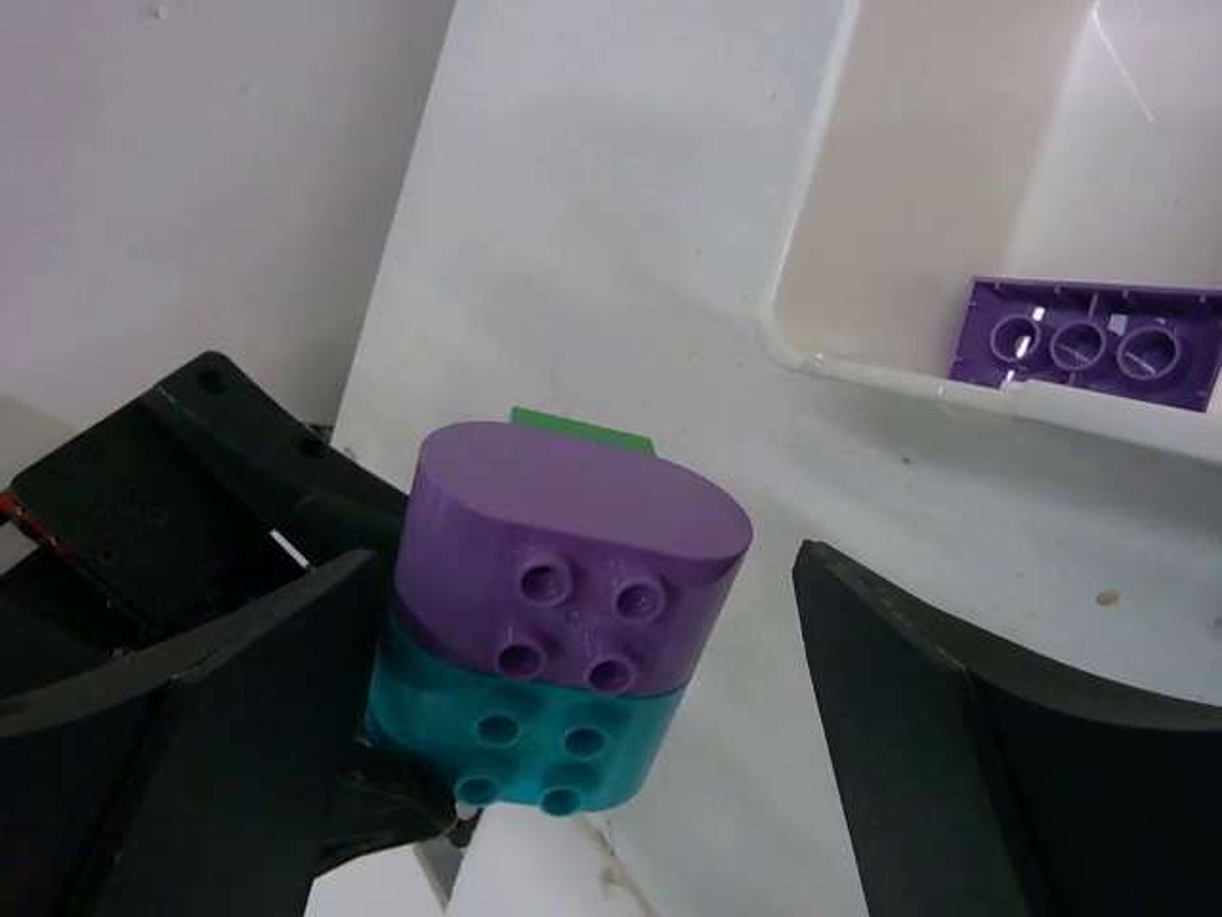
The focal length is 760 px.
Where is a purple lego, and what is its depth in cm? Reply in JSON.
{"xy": [566, 562], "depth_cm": 12.0}
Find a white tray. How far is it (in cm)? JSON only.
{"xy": [999, 138], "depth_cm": 21.3}
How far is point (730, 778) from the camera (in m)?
0.29
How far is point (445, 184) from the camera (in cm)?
51.7
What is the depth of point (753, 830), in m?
0.28
